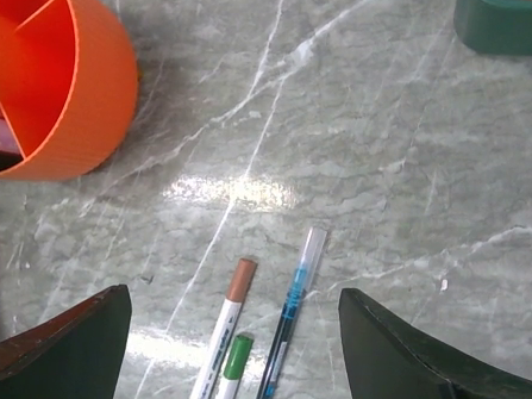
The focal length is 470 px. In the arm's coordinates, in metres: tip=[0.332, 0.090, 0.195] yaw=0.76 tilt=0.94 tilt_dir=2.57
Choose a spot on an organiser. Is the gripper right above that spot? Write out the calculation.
Organiser: at (29, 50)
Going straight down, the gripper lands at: (326, 273)
Offset right in the picture ~ -0.166 m
Offset up in the picture ~ 0.140 m
Picture right, in the arm's axes = (cos(yaw), sin(yaw)) = (cos(0.76), sin(0.76)) = (0.725, 0.689)
Picture up, in the arm's axes = (-sin(yaw), cos(yaw)) = (-0.689, 0.725)
Move = offset right * picture right + offset up * picture up = -0.166 * (0.725, 0.689) + 0.140 * (-0.689, 0.725) = (-0.217, -0.013) m
Target = tip + move = (0.332, 0.090) + (-0.217, -0.013) = (0.115, 0.077) m
Distance to move = sqrt((-0.217)**2 + (-0.013)**2) = 0.217 m
Lined up (within 0.02 m)? 0.217 >= 0.02, so no
